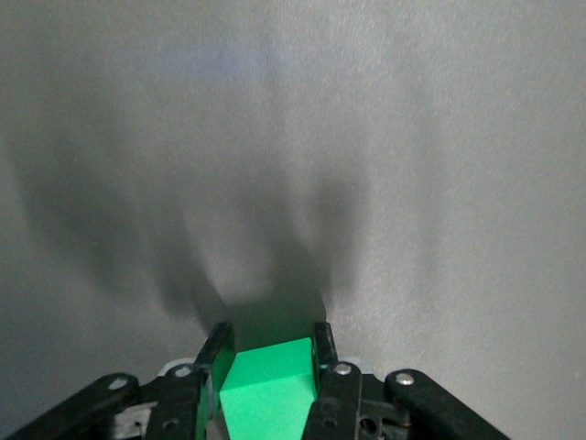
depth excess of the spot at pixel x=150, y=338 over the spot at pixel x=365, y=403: 59 millimeters
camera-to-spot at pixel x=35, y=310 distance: 161 millimeters
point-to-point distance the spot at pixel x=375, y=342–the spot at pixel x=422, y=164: 85 millimeters
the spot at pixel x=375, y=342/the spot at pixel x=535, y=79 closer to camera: The spot at pixel x=535, y=79
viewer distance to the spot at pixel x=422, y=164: 147 millimeters
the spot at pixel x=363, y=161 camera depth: 146 millimeters
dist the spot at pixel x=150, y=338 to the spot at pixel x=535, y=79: 200 millimeters
